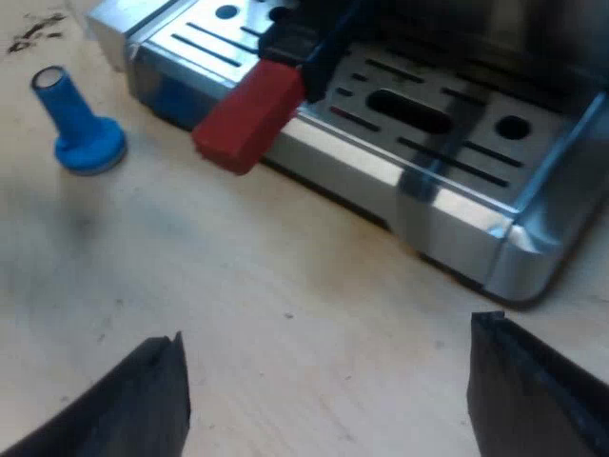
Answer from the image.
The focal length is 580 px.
**Question:** How much distance separates the camera from the spot at pixel (572, 267), in centimeters?
**Answer:** roughly 33.4 cm

**Question:** How much more distant from the viewpoint is the spot at pixel (247, 204) than the spot at pixel (519, 407), in centimeters?
**Answer:** roughly 29.6 cm

**Question:** The spot at pixel (304, 189) and the spot at pixel (418, 187): which of them is farther from the lens?
**Answer:** the spot at pixel (304, 189)

**Question:** distance camera the spot at pixel (103, 133)
Use centimeters.
**Answer:** roughly 41.9 cm

**Question:** For the log: distance between the spot at pixel (418, 187) and the spot at pixel (247, 204), in centimeters?
**Answer:** roughly 12.7 cm

**Question:** How far apart, point to point, are the spot at pixel (519, 407) and the spot at pixel (572, 267), in centimeters?
**Answer:** roughly 26.6 cm

**Question:** Estimate depth: the spot at pixel (32, 52). Use centimeters.
**Answer:** roughly 51.8 cm

